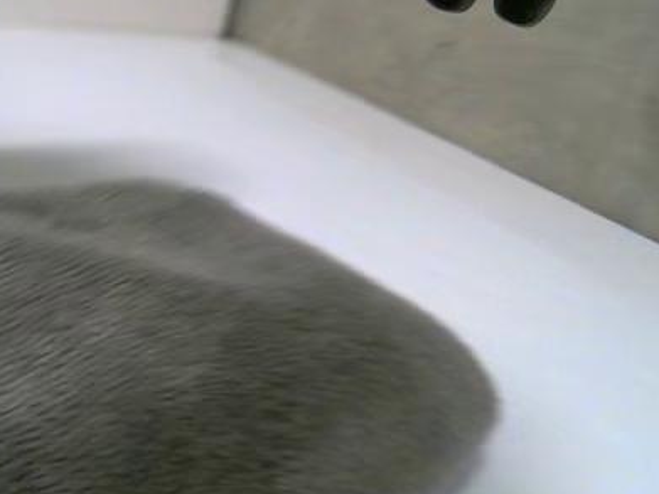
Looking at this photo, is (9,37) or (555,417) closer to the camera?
(555,417)

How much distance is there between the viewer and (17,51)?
23.74 inches

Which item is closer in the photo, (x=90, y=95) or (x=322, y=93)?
(x=90, y=95)

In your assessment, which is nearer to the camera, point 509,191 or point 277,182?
point 277,182

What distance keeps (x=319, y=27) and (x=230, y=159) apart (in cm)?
42.5

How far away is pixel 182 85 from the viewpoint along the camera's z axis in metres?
0.656

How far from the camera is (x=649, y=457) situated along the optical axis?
345 millimetres

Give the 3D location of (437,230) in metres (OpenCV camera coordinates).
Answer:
(0.080, -0.013, 0.513)

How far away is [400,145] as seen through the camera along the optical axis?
69.3 cm

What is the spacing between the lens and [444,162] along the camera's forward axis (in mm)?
688

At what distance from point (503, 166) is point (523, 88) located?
8.4 cm

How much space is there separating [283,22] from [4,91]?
49.4 centimetres

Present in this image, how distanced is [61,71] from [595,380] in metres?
0.494

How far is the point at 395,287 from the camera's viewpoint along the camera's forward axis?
404 millimetres

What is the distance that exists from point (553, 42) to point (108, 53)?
0.466 metres

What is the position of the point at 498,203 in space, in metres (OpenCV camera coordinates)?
(0.150, -0.040, 0.617)

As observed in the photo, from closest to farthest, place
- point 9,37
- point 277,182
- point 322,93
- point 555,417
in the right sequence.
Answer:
1. point 555,417
2. point 277,182
3. point 9,37
4. point 322,93

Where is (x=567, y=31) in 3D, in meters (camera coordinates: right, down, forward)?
(0.234, -0.214, 0.670)

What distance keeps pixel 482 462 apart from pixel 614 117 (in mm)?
469

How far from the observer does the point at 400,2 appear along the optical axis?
2.569ft

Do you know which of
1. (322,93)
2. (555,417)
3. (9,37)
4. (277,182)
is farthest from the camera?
(322,93)

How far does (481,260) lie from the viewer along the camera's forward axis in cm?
48.5

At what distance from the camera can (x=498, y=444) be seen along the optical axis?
1.023 feet
